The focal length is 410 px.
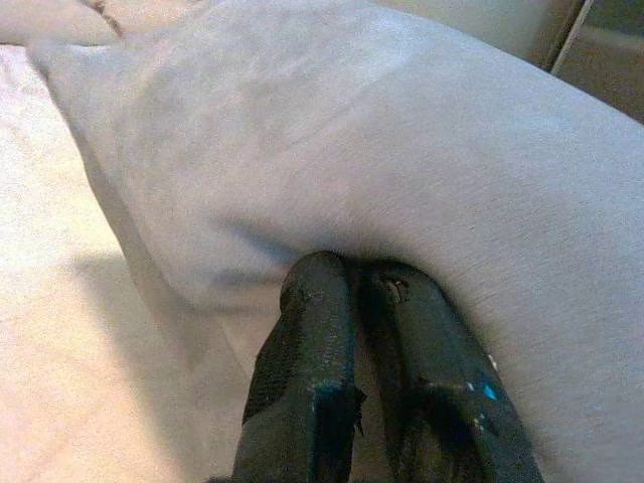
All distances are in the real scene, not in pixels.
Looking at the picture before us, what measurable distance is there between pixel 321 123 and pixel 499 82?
0.046 m

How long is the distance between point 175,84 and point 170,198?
2.47 inches

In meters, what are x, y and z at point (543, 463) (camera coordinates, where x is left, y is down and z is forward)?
(-0.033, 0.033, 0.062)

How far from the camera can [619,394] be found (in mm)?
63

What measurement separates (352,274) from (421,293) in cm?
1.8

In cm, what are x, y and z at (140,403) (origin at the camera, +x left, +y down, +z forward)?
(11.6, 10.1, 25.8)

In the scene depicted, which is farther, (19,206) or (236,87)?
(19,206)

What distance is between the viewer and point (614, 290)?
0.068m

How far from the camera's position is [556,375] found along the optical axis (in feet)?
0.214

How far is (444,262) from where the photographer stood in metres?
0.075

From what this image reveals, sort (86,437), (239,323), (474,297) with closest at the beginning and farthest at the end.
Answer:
(474,297), (239,323), (86,437)

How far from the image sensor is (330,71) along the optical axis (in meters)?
0.125

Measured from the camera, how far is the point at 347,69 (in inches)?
4.80

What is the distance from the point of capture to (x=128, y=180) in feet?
0.534

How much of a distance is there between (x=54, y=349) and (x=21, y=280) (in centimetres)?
8.2

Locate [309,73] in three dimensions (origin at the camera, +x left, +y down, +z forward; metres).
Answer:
(0.005, -0.053, 0.129)

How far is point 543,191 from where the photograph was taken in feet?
0.254

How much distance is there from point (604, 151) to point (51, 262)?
0.386m

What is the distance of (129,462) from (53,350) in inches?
3.95

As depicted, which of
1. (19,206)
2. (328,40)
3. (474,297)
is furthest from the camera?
(19,206)

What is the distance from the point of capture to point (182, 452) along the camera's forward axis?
0.239m

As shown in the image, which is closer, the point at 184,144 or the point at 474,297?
the point at 474,297

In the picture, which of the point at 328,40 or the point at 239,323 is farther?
the point at 328,40
